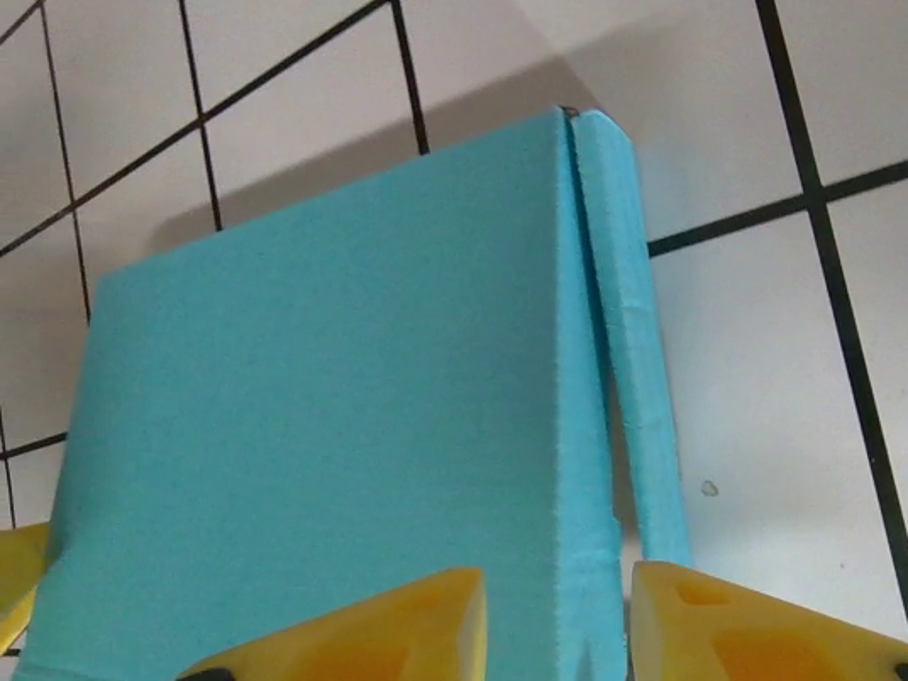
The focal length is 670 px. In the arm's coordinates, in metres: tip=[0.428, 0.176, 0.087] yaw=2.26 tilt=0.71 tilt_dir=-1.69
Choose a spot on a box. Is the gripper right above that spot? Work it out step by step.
Box: at (339, 415)
Where the gripper would land: (715, 506)
Offset right in the picture ≈ -0.080 m
Offset up in the picture ≈ 0.022 m
Picture right, in the arm's axes = (cos(yaw), sin(yaw)) = (cos(2.26), sin(2.26)) = (-0.636, 0.772)
Picture up, in the arm's axes = (-sin(yaw), cos(yaw)) = (-0.772, -0.636)
Move = offset right * picture right + offset up * picture up = -0.080 * (-0.636, 0.772) + 0.022 * (-0.772, -0.636) = (0.034, -0.076) m
Target = tip + move = (0.428, 0.176) + (0.034, -0.076) = (0.462, 0.100) m
Length of the move = sqrt(0.034^2 + (-0.076)^2) = 0.083 m
Lined up (within 0.02 m)? 0.083 >= 0.02, so no
